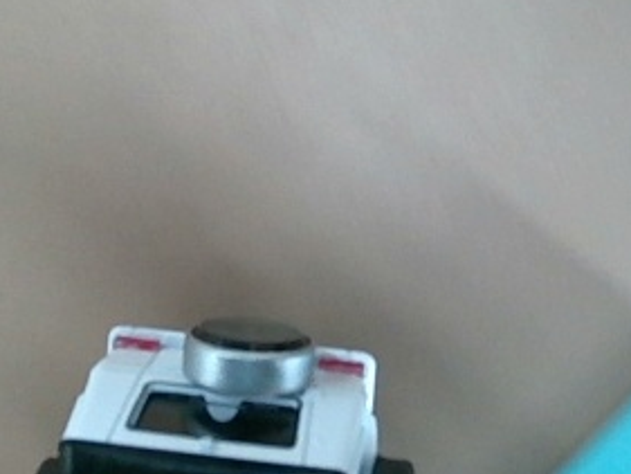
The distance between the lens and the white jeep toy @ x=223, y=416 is 14.2 centimetres.
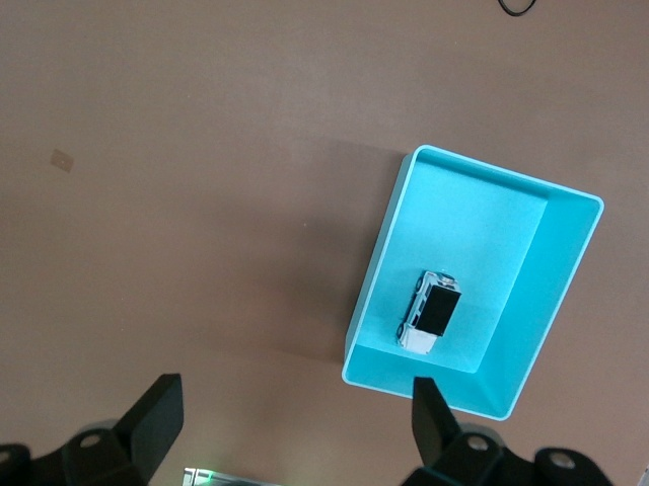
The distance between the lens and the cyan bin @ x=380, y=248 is 50.1 centimetres.
